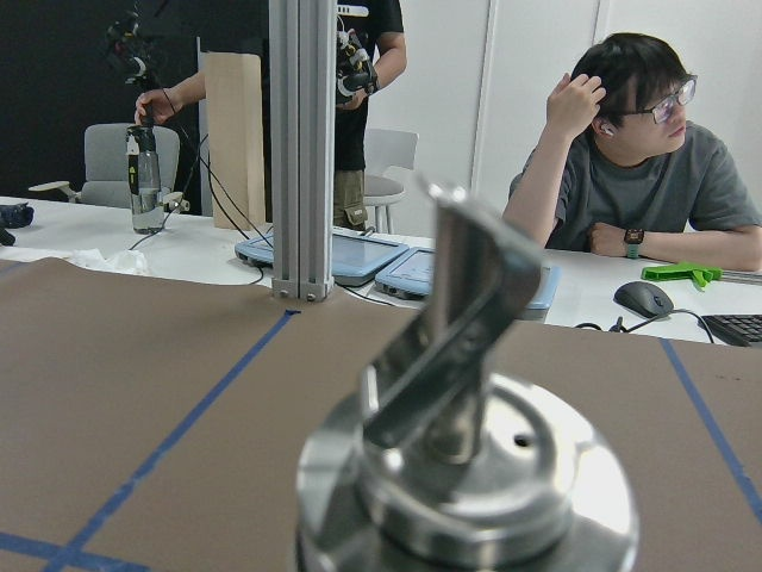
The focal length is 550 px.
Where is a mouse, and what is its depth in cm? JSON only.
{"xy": [644, 298], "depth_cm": 92.6}
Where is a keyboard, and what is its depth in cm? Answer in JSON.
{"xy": [734, 328], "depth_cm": 83.5}
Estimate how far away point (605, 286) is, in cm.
104.5
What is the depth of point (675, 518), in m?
0.34
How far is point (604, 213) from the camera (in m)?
1.25
